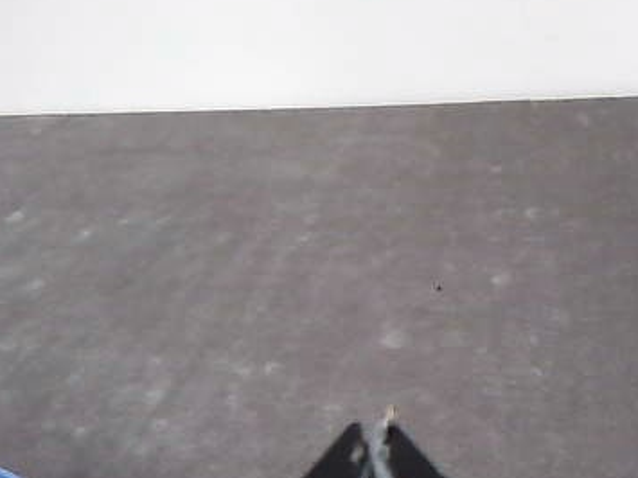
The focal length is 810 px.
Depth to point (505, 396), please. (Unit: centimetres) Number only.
43.7
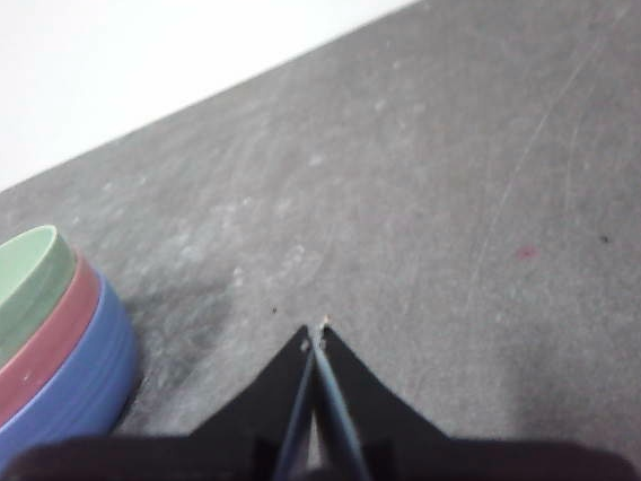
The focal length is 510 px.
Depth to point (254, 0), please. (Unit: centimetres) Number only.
72.7
